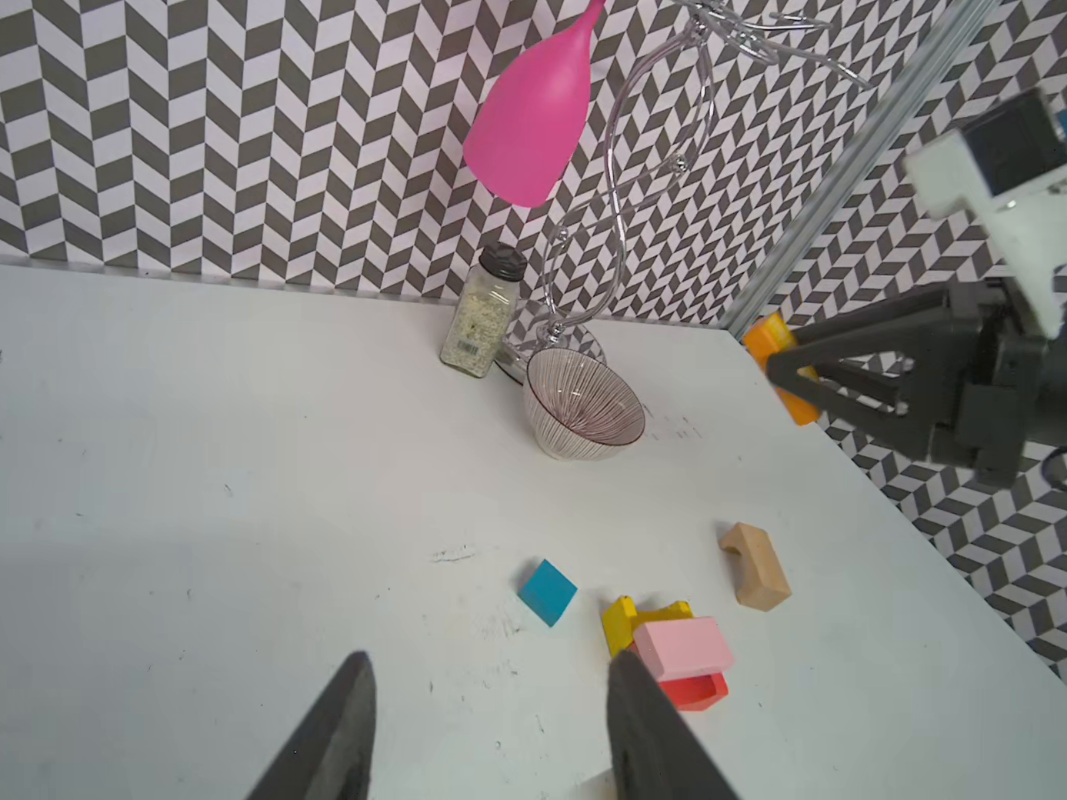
Quick check: the spice jar wider than 2 centimeters?
(1) No (2) Yes
2
Tell me which of the spice jar and the pink slab at pixel x=684, y=648 sits nearer to the lens.
(1) the pink slab (2) the spice jar
1
Between the yellow block at pixel x=622, y=618 and the spice jar at pixel x=495, y=278, how far is it?
(1) 26.8 centimeters (2) 15.2 centimeters
1
